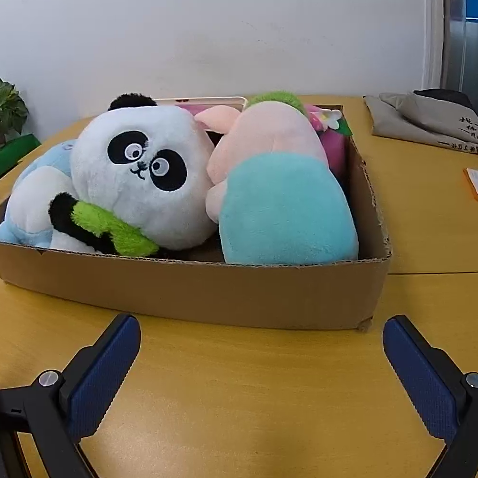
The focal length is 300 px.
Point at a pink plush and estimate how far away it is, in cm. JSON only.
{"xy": [269, 125], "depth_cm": 22.2}
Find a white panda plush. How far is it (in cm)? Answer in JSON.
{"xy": [139, 160], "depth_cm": 22.5}
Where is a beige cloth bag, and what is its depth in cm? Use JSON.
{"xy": [410, 117], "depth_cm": 54.6}
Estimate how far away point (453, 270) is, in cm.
25.6
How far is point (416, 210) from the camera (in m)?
0.34
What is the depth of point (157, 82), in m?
0.89
